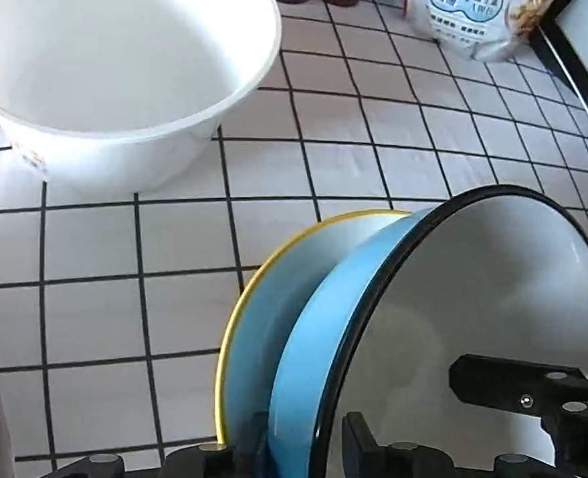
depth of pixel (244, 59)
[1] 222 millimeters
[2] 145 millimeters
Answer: 1
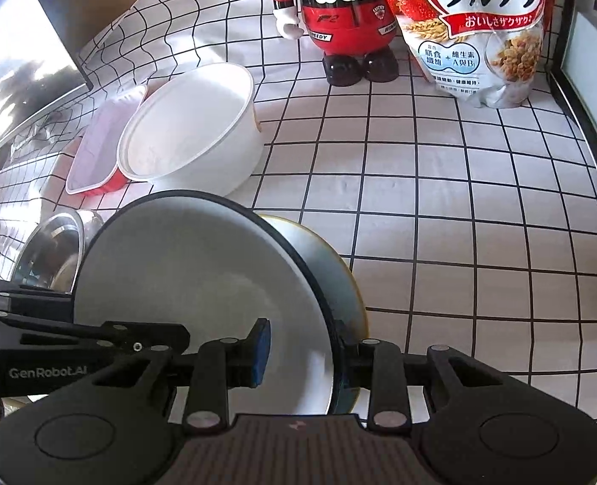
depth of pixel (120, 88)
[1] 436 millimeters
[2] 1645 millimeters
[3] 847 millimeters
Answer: 1
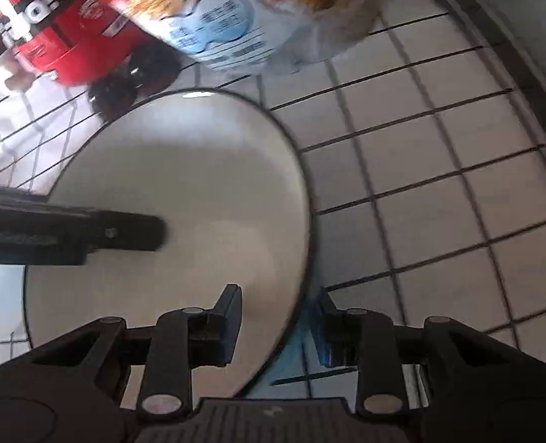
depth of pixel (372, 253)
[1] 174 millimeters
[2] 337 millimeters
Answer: 1
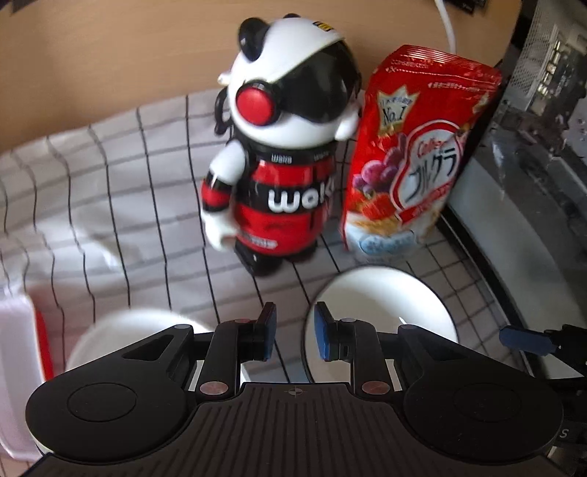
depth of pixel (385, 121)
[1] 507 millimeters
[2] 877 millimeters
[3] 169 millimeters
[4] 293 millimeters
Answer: 3
